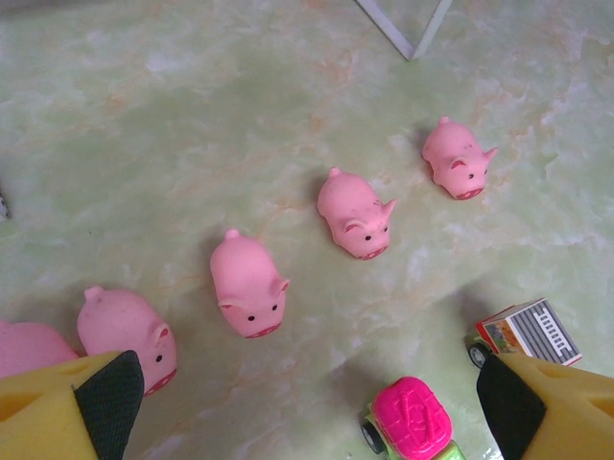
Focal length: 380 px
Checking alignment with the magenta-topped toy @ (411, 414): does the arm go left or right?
From what I can see, right.
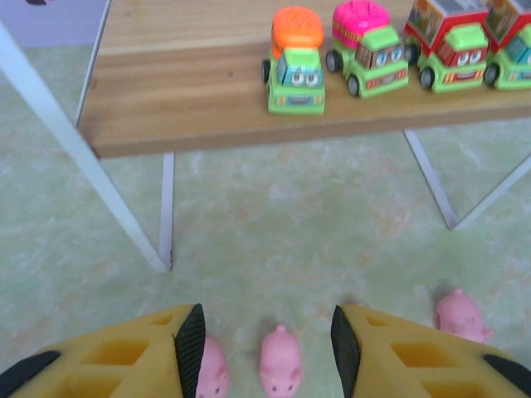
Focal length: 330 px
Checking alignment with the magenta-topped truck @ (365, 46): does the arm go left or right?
From what I can see, right.
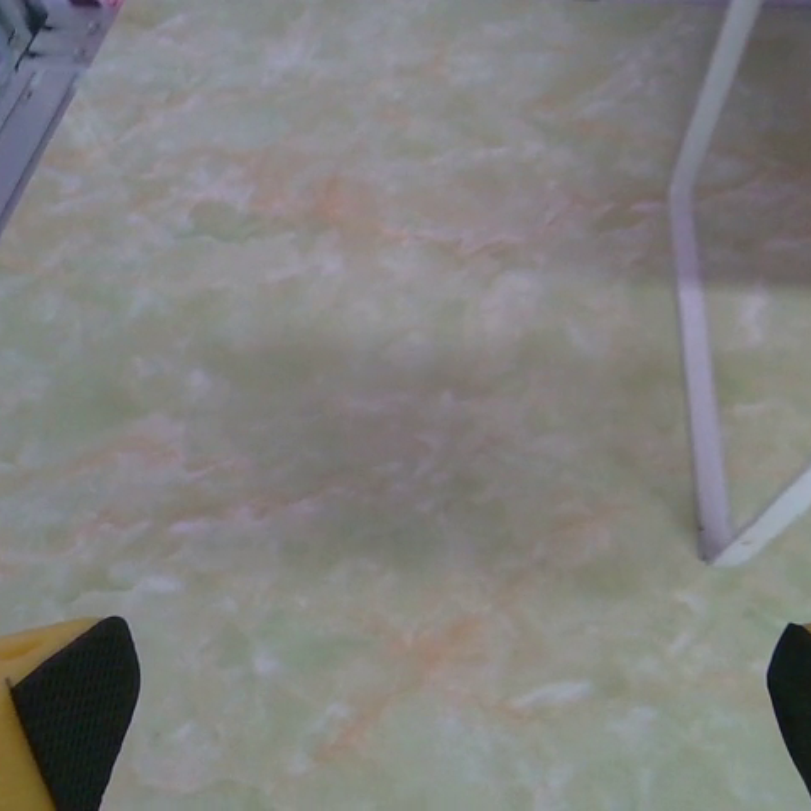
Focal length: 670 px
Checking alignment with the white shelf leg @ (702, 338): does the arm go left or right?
From what I can see, right.
